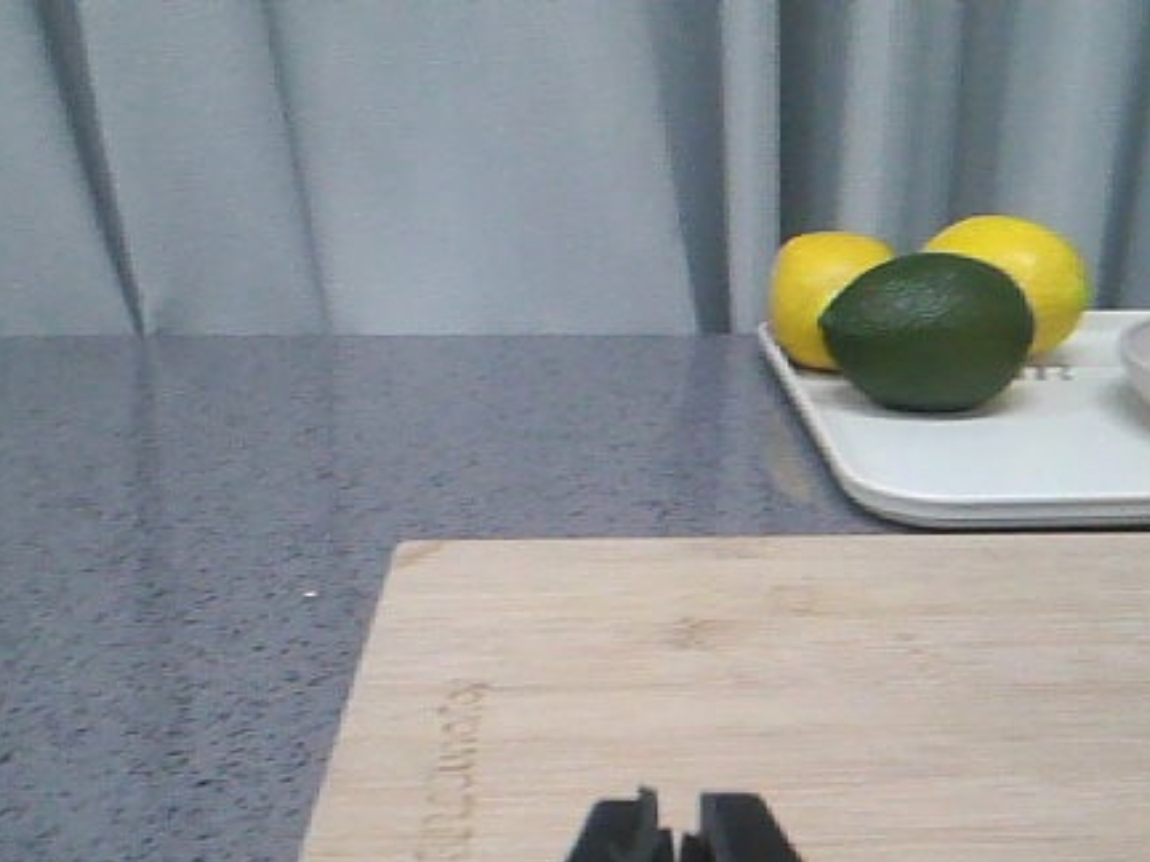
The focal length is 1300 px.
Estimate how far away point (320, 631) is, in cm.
36.1
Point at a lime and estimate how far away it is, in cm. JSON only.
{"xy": [930, 331], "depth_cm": 51.4}
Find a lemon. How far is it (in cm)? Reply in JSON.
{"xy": [1050, 267], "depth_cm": 59.0}
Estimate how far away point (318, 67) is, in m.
0.61
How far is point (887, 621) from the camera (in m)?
0.34
